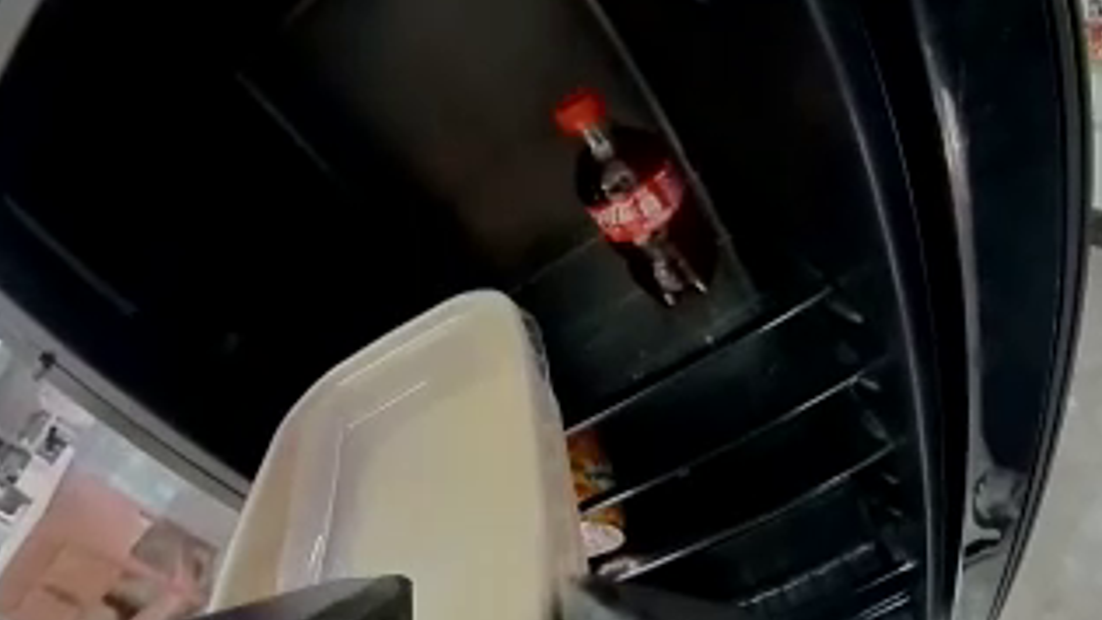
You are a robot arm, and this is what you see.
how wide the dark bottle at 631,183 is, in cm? 6.3 centimetres
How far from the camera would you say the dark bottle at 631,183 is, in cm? 32.1 centimetres
